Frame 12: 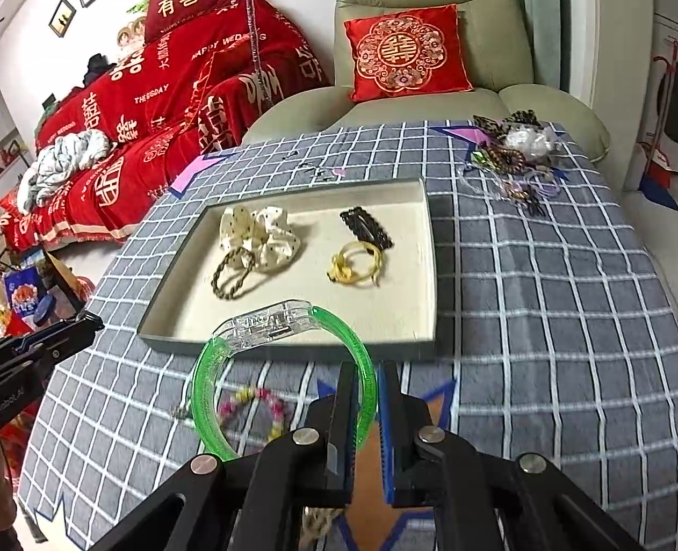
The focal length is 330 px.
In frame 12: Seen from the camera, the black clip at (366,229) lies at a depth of 35.5cm.
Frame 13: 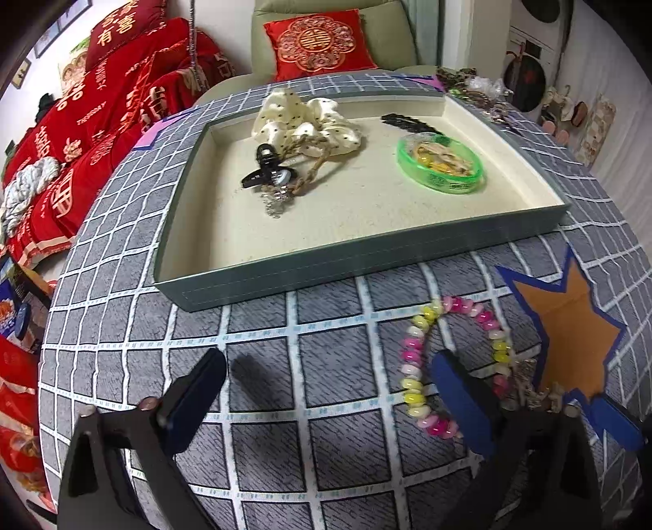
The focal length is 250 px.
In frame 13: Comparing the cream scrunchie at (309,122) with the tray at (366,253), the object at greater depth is the cream scrunchie.
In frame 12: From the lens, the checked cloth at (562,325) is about 23.3cm away.
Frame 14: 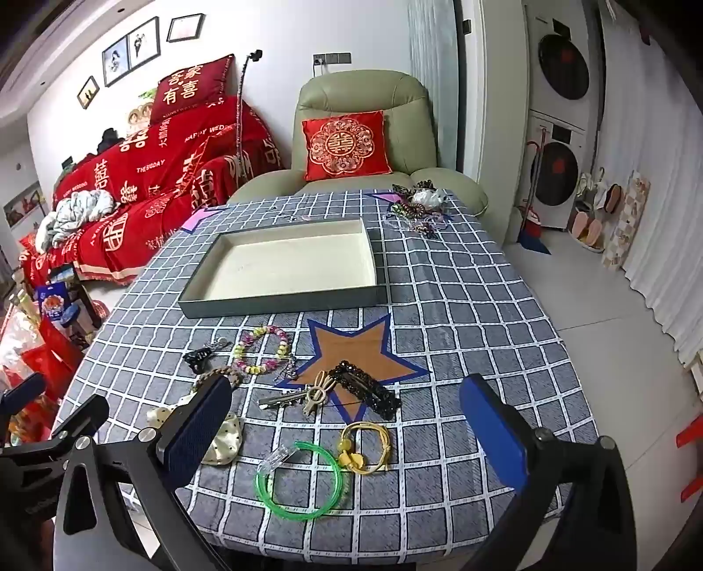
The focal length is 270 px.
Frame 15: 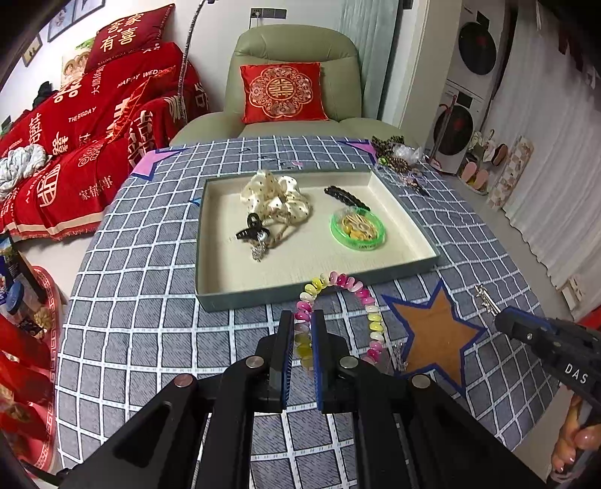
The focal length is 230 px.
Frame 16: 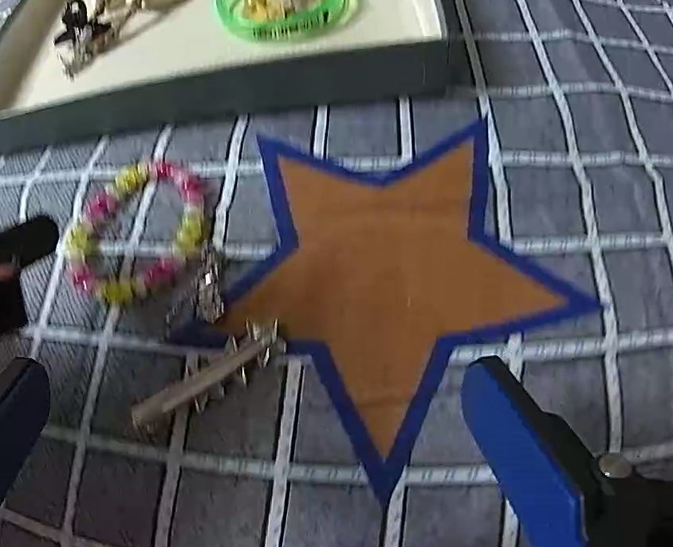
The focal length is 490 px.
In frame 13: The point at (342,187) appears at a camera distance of 17.7cm.
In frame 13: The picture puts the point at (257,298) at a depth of 13.7cm.
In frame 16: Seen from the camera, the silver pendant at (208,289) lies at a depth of 19.1cm.
